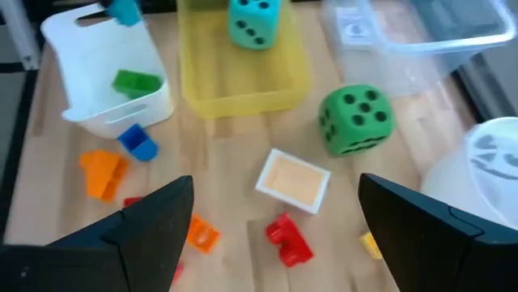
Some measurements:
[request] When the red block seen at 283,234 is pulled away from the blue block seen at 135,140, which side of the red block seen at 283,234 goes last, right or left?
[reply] left
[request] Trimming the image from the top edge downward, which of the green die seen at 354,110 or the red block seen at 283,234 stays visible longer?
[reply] the red block
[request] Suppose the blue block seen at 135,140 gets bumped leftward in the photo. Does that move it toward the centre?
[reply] no
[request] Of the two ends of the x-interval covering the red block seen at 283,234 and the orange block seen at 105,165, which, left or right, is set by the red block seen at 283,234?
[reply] right
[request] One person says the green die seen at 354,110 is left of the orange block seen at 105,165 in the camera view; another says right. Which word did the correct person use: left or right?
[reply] right
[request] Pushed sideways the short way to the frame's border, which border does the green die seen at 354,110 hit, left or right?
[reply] right
